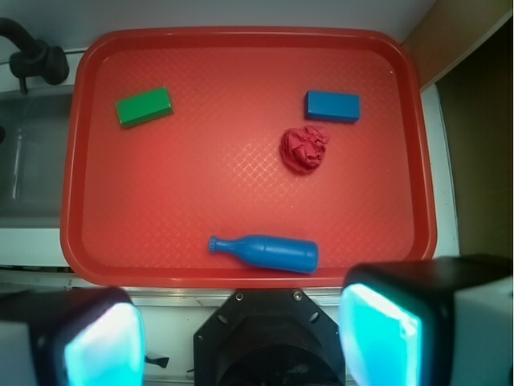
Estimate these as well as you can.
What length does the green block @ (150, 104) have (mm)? Judging from the image, the green block @ (150, 104) is about 61 millimeters long.
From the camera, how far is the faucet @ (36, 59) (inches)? The faucet @ (36, 59) has a depth from the camera of 10.8 inches.
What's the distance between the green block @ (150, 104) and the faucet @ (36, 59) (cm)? The green block @ (150, 104) and the faucet @ (36, 59) sit about 14.1 centimeters from each other.
